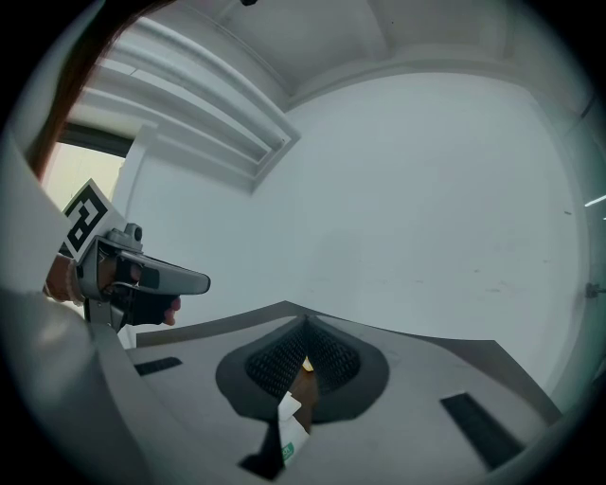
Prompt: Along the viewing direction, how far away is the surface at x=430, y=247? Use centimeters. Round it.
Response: 55 cm.

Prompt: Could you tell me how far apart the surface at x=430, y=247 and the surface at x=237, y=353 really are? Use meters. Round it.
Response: 0.80 m.

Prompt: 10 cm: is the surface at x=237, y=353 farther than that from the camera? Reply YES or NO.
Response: NO.

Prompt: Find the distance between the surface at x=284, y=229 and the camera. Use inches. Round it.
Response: 41 in.

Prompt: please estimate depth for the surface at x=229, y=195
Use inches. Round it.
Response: 46 in.

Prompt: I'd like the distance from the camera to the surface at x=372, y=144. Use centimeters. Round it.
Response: 74 cm.

